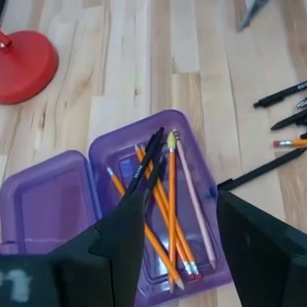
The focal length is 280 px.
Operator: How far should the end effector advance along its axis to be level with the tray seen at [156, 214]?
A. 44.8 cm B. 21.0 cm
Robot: B
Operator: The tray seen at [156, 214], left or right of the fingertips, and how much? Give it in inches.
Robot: Left 0.5 in.
